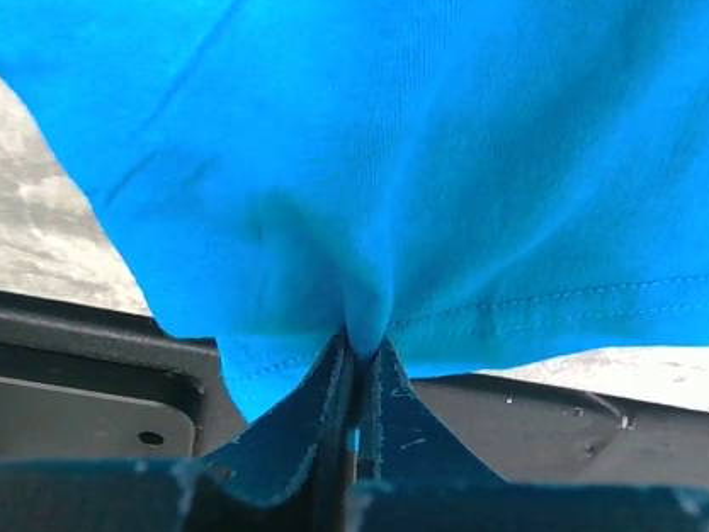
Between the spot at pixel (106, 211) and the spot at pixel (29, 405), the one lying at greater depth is the spot at pixel (29, 405).
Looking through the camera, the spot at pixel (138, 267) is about 13.6 cm away.
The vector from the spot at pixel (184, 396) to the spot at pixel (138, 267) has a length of 4.3 cm.
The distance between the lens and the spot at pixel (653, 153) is 11.9 cm.
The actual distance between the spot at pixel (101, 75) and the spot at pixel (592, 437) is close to 14.4 cm.
